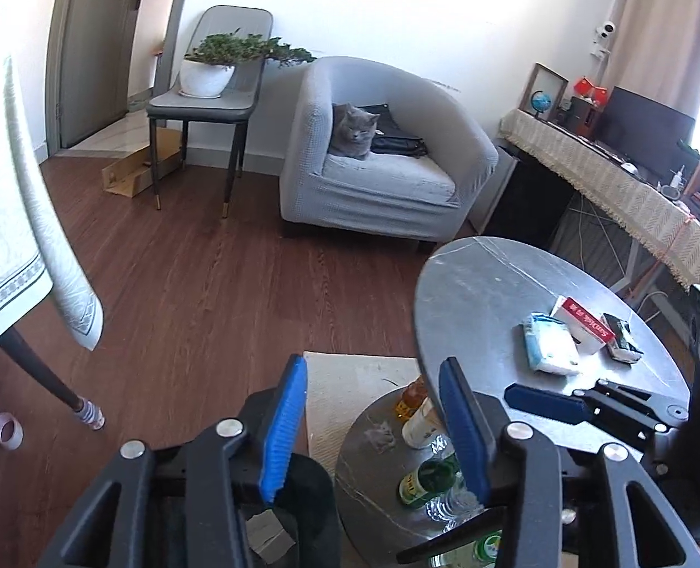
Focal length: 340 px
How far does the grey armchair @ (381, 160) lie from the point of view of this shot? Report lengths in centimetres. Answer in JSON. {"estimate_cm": 110.8}
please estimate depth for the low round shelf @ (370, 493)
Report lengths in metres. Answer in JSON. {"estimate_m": 0.510}
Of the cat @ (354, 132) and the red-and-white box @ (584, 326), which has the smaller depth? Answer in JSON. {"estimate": "red-and-white box"}
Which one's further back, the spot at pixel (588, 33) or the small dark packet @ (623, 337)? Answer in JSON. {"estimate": "spot at pixel (588, 33)"}
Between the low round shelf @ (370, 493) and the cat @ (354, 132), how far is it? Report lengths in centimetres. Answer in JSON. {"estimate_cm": 92.9}
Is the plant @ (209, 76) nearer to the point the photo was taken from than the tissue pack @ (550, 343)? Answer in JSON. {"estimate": false}
